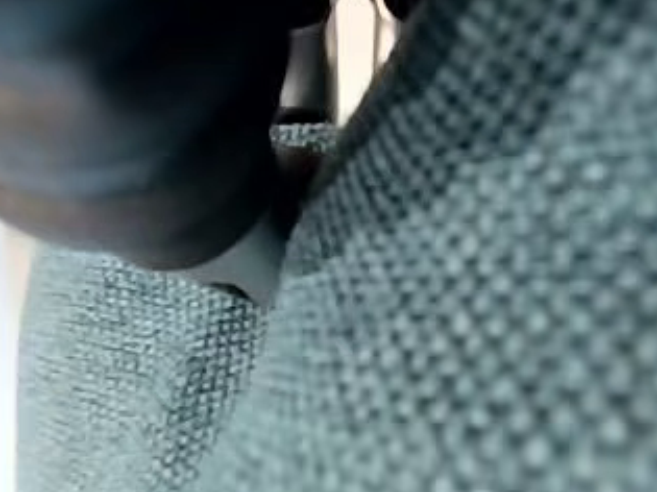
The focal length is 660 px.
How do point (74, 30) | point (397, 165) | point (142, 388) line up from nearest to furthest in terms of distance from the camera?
point (74, 30)
point (397, 165)
point (142, 388)

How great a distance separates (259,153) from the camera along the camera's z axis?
7.6 centimetres

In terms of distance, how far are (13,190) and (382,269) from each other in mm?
40

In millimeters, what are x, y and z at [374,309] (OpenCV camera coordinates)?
(5, 7, 73)

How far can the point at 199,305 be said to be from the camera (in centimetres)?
10.1

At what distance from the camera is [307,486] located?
0.238 ft

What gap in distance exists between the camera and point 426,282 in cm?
7.0

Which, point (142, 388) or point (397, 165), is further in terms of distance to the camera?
point (142, 388)

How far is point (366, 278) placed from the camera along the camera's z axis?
75 mm

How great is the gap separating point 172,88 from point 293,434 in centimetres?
4.2

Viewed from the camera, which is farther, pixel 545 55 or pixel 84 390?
pixel 84 390

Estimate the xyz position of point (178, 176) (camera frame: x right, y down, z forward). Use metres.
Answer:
(-0.016, -0.007, 0.069)

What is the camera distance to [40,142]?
6.1cm

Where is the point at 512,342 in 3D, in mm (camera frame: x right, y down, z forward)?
(17, 9, 63)

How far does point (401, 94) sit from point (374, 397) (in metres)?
0.034

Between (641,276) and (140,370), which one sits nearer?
(641,276)

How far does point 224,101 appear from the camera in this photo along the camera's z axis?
0.217 feet

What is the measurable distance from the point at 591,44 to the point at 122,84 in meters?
0.043

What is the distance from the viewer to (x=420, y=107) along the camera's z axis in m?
0.075

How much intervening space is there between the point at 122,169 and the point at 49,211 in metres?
0.011

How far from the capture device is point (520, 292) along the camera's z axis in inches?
2.53

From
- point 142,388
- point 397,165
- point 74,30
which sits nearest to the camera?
point 74,30

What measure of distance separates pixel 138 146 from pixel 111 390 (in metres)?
0.057
